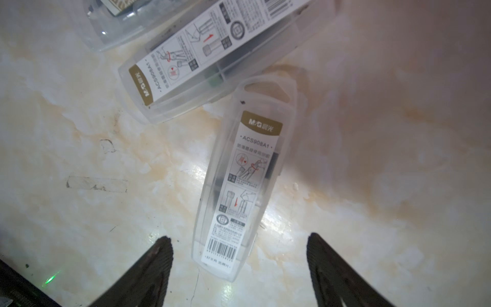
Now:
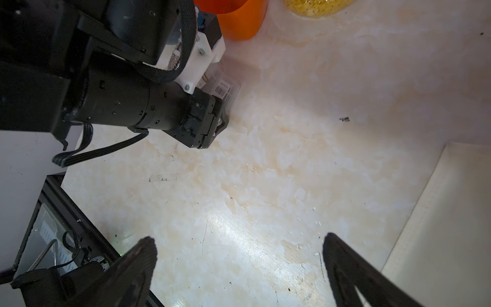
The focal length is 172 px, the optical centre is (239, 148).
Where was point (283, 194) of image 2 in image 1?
[370, 253]
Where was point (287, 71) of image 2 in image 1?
out of view
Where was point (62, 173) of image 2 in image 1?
out of view
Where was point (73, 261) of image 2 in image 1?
out of view
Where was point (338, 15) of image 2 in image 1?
out of view
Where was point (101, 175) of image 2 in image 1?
out of view
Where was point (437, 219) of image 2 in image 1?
out of view
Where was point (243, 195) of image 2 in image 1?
[279, 242]
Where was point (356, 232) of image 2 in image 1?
out of view
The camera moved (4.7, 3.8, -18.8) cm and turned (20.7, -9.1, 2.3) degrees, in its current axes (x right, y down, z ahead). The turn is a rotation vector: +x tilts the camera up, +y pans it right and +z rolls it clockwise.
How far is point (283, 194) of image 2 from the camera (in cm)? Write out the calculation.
In image 1: (370, 253)
Lens distortion: small, but non-square pixels can throw off triangulation
Estimated depth: about 26.4 cm
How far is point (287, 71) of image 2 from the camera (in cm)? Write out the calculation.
In image 1: out of view, so can't triangulate
Estimated depth: about 28.2 cm
